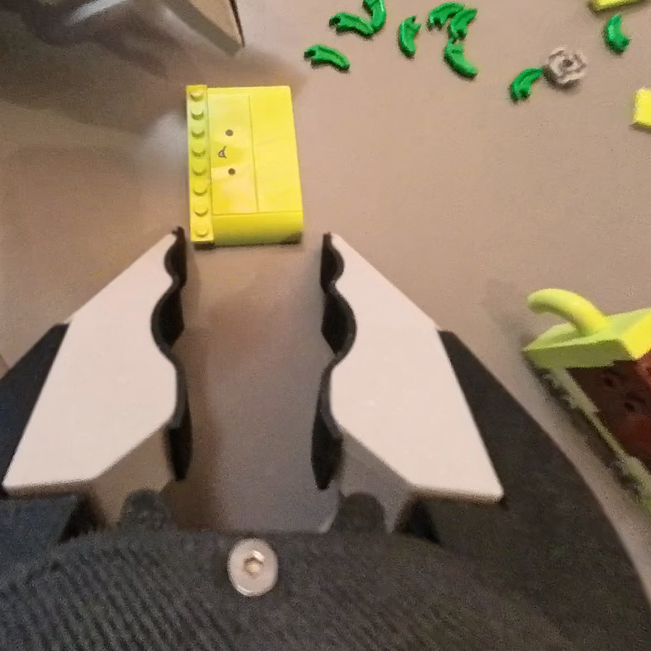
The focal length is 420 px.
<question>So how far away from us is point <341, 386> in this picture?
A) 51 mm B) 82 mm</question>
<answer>B) 82 mm</answer>
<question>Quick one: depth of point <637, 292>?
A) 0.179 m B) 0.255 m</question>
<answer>A) 0.179 m</answer>
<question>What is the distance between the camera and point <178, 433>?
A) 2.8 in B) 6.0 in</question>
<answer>A) 2.8 in</answer>
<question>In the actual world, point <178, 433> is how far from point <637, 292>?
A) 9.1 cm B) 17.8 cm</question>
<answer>B) 17.8 cm</answer>
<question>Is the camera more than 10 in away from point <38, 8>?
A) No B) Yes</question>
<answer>A) No</answer>
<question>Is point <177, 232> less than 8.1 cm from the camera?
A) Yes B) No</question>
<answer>B) No</answer>
